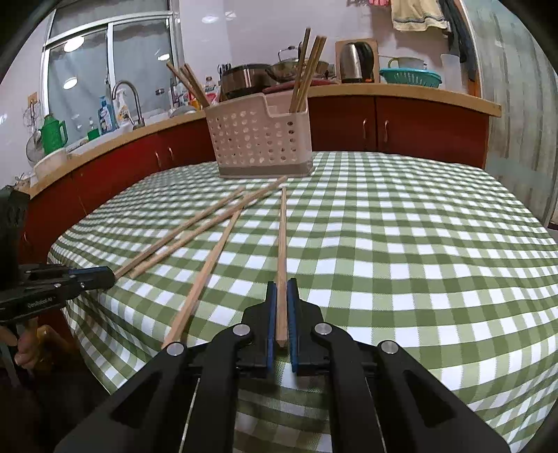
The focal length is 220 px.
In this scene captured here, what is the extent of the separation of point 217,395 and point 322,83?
42.08 inches

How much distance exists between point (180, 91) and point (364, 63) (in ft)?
3.754

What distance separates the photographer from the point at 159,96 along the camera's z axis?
1.119 m

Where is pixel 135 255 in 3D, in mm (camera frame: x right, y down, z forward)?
(-172, 24, 212)

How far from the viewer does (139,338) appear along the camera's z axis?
0.443ft

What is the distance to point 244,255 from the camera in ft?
0.604

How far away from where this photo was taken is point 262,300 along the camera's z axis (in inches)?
5.58

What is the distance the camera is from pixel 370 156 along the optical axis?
417 millimetres

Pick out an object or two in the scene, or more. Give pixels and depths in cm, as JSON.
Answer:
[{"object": "sink tap", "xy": [139, 109], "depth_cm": 89.9}, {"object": "teal colander", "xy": [412, 77], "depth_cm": 55.5}, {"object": "kettle", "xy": [359, 61], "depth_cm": 60.2}, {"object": "table", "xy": [419, 261], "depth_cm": 14.5}, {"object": "red cabinet counter", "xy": [401, 129], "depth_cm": 51.7}]

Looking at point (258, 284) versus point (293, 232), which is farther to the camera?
point (293, 232)

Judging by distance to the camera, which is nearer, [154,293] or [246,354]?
[246,354]

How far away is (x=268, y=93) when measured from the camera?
85.6cm

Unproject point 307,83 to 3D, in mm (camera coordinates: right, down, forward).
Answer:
(37, -208, 238)

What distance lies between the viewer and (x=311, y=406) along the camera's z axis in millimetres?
81

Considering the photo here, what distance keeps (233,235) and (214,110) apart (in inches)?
9.87

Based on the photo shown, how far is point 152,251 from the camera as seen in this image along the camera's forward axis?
20.7 centimetres

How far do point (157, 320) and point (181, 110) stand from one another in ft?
3.765

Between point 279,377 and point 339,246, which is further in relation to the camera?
point 339,246
